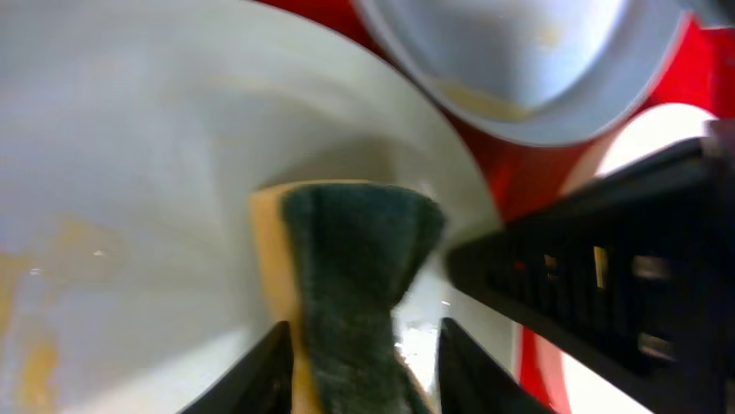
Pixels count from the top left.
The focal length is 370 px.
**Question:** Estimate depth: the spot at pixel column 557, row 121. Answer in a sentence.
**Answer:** Along the camera's viewing axis, the spot at pixel column 557, row 121 is 6.3 inches out.

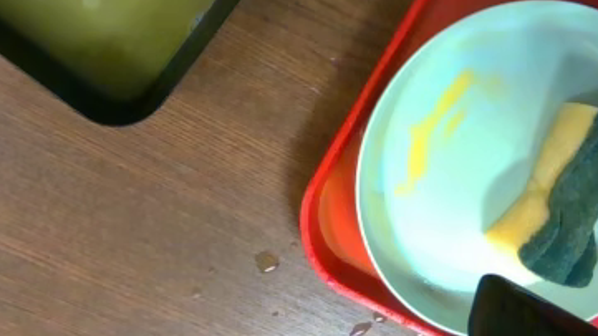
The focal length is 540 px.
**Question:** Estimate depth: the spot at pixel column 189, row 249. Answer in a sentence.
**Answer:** Along the camera's viewing axis, the spot at pixel column 189, row 249 is 11.8 inches out.

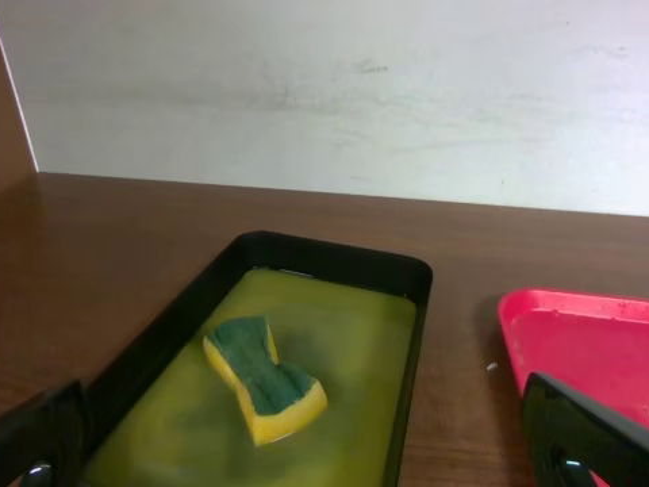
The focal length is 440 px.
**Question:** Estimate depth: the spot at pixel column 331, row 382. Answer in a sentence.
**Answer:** Along the camera's viewing axis, the spot at pixel column 331, row 382 is 12.6 inches out.

